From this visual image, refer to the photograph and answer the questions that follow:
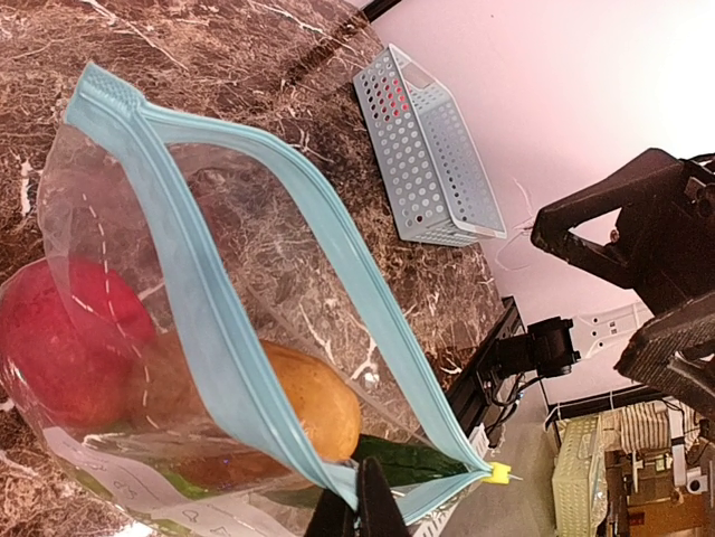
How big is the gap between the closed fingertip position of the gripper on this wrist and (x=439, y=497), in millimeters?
41

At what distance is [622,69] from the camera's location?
0.516m

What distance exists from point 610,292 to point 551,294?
12.8 cm

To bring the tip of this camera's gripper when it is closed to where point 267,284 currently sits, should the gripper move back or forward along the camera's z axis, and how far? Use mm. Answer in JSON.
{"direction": "forward", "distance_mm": 214}

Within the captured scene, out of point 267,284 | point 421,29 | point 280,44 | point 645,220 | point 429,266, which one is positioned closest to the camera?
point 645,220

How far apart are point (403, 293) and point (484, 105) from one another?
19.20 inches

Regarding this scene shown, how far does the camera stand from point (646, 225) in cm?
12.9

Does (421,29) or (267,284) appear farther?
(421,29)

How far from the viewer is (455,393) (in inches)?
18.43

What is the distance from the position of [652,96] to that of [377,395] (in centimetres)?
70.3

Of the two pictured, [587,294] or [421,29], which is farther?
[421,29]

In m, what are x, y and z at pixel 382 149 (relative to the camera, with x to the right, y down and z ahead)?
(0.047, -0.160, 0.493)

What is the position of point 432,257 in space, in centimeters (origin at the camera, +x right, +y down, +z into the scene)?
(12.1, -1.7, 53.8)

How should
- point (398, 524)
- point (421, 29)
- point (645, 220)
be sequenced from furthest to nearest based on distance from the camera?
1. point (421, 29)
2. point (645, 220)
3. point (398, 524)

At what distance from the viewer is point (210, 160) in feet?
0.991

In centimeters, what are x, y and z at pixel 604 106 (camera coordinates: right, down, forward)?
(48.1, -30.4, 55.9)

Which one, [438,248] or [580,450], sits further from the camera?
[580,450]

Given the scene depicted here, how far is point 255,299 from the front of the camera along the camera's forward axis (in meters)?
0.293

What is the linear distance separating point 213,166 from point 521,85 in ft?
2.074

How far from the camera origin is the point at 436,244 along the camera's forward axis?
0.557m

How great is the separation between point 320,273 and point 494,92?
58.2cm

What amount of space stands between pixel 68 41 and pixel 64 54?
0.051ft

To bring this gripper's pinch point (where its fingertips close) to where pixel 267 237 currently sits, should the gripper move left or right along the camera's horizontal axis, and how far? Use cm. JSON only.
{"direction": "left", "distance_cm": 7.1}

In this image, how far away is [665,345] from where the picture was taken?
7.3 centimetres

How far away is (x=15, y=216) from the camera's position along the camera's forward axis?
17.0cm

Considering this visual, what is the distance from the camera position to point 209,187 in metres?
0.292

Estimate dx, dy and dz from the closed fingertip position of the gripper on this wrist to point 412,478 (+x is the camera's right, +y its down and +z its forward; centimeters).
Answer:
(2.2, 2.5, 3.7)
